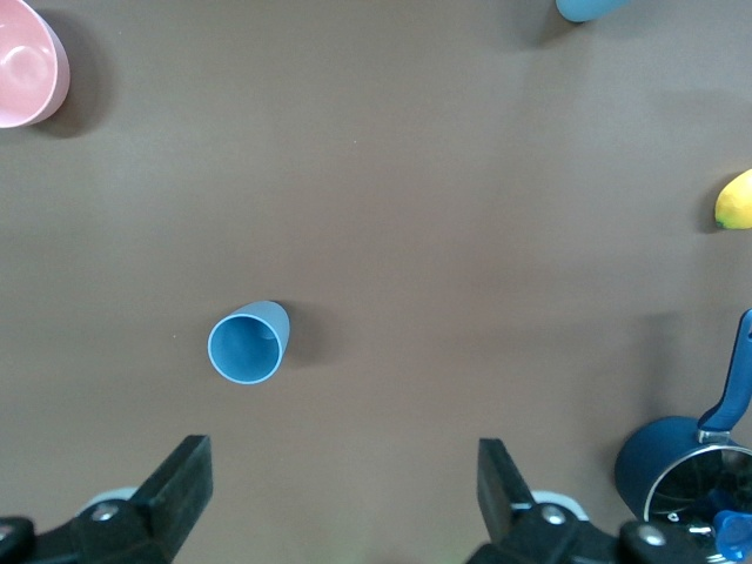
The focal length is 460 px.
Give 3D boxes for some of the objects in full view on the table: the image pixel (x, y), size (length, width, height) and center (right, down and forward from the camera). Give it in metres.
1. light blue cup: [247, 346]; [0.080, 0.077, 0.103]; [-0.138, 0.058, 0.526] m

